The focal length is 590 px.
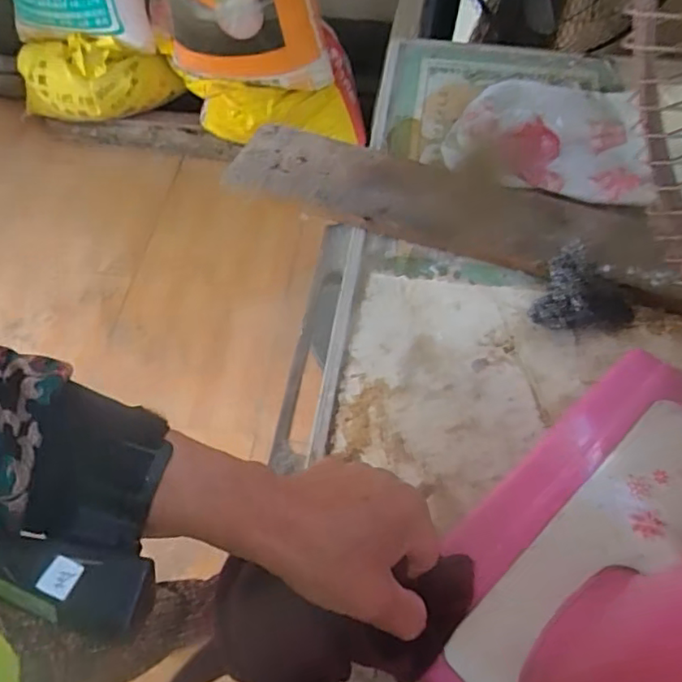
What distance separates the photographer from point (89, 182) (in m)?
1.780

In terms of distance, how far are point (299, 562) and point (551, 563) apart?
0.161 metres

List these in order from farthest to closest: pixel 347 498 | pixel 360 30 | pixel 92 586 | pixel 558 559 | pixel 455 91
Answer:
pixel 360 30 > pixel 455 91 > pixel 558 559 > pixel 347 498 > pixel 92 586

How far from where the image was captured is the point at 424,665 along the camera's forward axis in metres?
0.313

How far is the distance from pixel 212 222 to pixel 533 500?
1.390 m

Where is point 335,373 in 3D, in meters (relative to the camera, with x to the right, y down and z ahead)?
(-0.004, 0.027, 0.483)

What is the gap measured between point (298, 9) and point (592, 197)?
3.526 feet

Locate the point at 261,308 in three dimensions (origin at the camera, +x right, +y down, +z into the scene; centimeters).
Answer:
(-22.6, -9.4, 168.8)

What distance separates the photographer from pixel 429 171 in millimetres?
587

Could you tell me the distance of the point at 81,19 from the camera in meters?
1.490

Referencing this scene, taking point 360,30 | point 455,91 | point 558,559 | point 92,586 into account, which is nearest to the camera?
point 92,586

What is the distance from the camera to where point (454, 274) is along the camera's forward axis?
0.538 metres

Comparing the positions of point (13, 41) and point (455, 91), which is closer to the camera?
point (455, 91)

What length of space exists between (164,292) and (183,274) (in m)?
0.081

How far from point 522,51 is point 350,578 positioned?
69.8 cm

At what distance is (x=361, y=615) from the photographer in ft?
0.954

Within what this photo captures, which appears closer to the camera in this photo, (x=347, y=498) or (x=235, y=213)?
(x=347, y=498)

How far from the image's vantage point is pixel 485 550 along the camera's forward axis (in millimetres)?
350

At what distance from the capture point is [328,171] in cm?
59.0

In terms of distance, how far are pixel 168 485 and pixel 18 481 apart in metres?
0.062

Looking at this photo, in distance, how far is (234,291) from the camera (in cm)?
167.8

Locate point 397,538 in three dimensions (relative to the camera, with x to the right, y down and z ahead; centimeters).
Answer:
(2.8, 10.0, 29.8)

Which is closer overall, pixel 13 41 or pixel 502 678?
pixel 502 678
